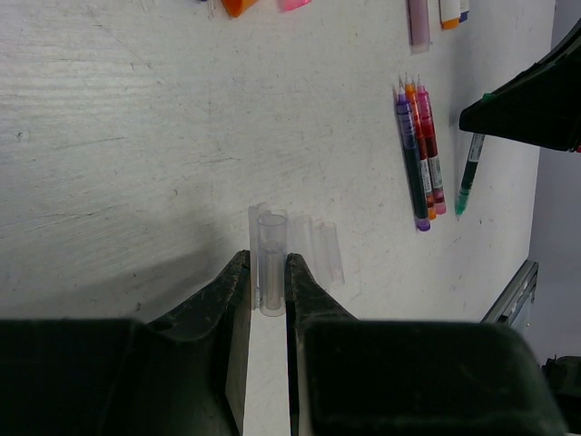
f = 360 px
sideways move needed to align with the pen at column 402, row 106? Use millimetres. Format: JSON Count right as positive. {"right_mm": 85}
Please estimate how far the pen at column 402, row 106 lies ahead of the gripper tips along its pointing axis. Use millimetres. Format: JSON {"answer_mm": 132}
